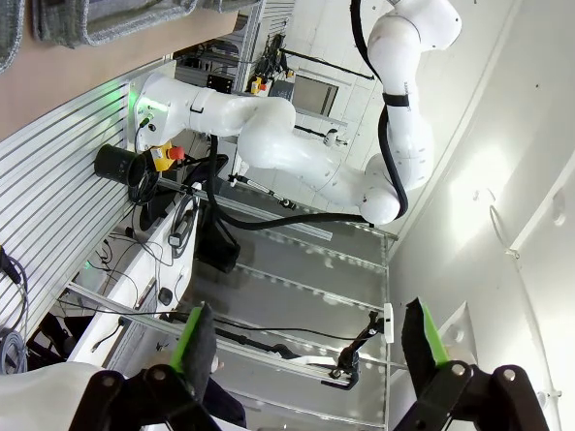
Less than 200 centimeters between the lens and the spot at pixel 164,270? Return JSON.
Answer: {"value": true}
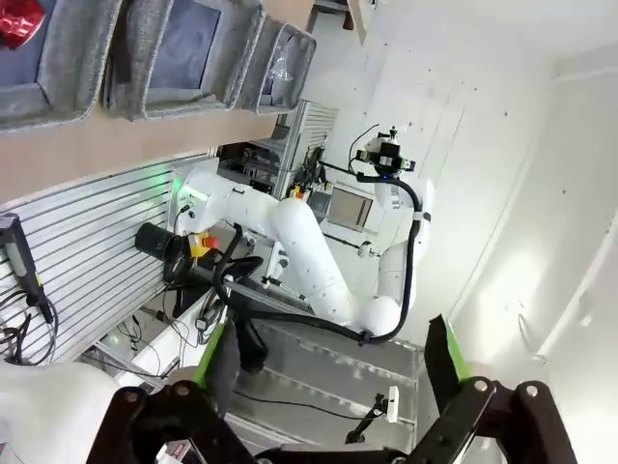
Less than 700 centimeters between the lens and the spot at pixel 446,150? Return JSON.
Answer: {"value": true}
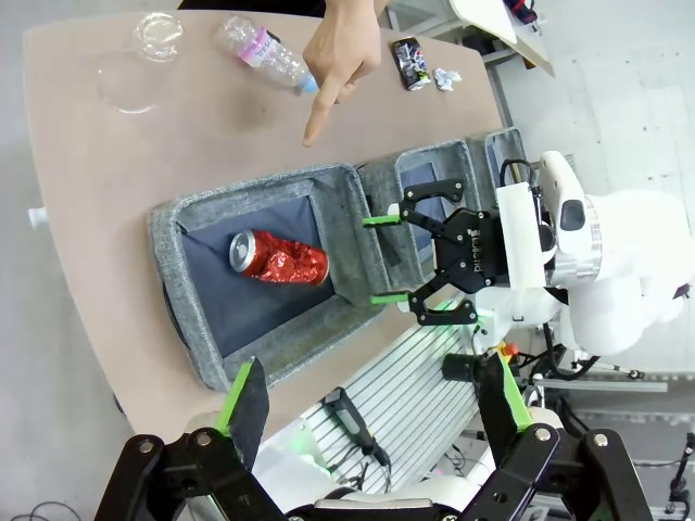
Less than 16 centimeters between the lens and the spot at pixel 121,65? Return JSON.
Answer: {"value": false}
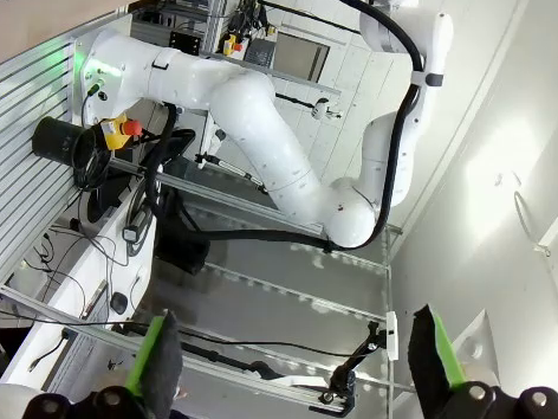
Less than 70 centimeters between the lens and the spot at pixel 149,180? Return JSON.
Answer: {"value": false}
